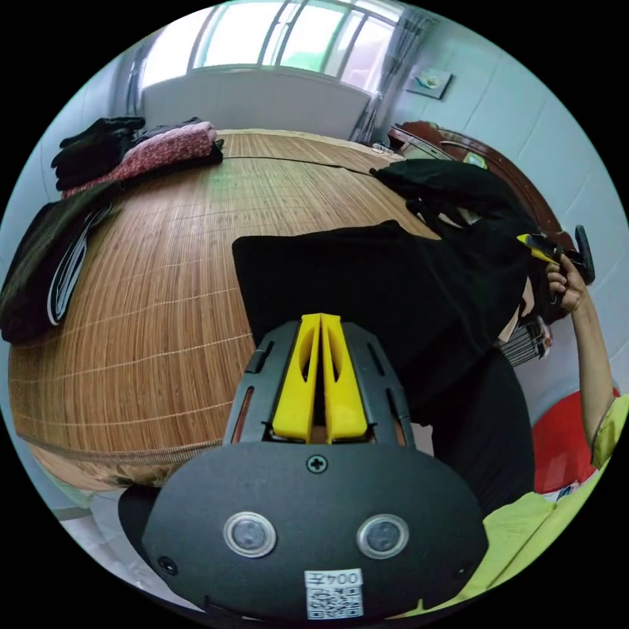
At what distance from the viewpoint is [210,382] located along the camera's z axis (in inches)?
7.40

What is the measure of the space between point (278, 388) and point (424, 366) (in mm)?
254

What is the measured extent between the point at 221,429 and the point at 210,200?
47.7 cm

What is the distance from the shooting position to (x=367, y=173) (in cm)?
72.9

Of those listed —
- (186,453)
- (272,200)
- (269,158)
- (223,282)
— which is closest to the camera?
(186,453)

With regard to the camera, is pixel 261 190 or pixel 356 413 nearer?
pixel 356 413

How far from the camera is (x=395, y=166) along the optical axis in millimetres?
713

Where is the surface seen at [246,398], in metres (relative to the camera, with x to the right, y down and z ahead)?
(-0.030, 0.033, 0.072)

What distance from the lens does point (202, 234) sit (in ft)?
0.96

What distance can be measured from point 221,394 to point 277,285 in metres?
0.16

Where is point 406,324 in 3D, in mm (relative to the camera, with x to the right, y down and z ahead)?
(144, 5, 275)

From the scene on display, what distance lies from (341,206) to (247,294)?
15.57 inches

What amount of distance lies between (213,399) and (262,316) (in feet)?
0.38

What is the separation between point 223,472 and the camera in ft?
0.14

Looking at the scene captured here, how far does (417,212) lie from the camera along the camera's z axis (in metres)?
0.60

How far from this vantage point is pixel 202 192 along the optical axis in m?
0.36

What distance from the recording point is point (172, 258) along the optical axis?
0.25 meters

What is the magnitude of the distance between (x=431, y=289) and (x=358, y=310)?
0.652 feet

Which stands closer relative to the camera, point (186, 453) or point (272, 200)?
point (186, 453)

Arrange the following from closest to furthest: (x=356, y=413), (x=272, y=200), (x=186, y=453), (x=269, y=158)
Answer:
1. (x=356, y=413)
2. (x=186, y=453)
3. (x=272, y=200)
4. (x=269, y=158)

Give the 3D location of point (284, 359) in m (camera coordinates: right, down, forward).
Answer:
(-0.016, 0.019, 0.088)

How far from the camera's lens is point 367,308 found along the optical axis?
0.27m

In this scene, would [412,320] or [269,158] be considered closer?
[412,320]
